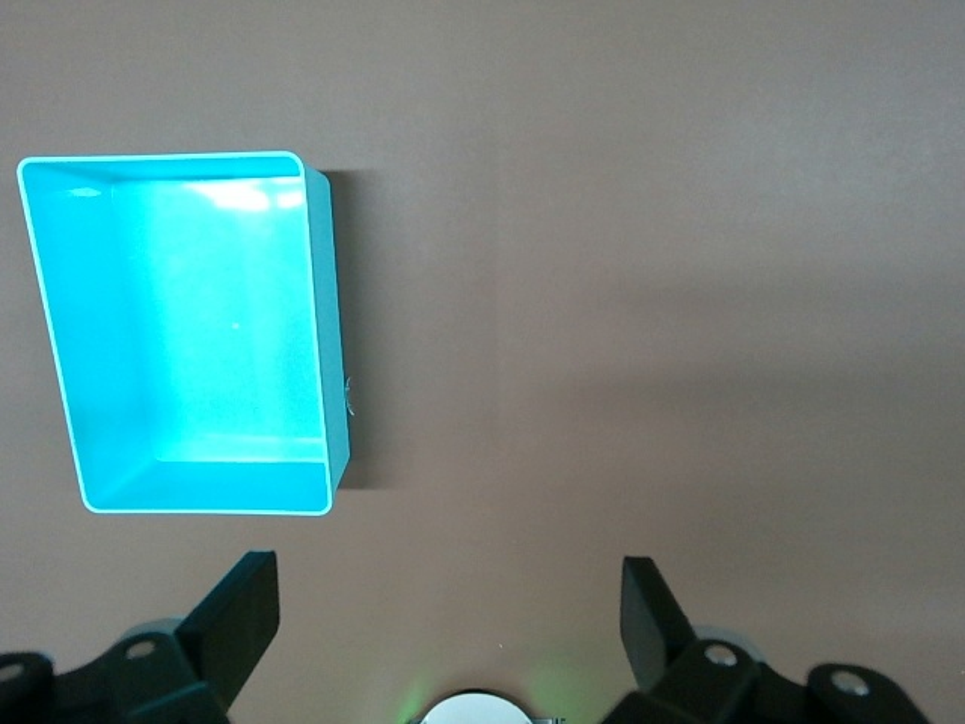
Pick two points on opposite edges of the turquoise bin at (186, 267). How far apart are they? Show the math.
Actual size ≈ 25.6 cm
Edges: (53, 345), (338, 323)
Size in the image = sqrt((338 - 53)^2 + (345 - 323)^2) = 286 px
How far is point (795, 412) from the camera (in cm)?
60.6
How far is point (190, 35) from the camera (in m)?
0.541
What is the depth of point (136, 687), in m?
0.096
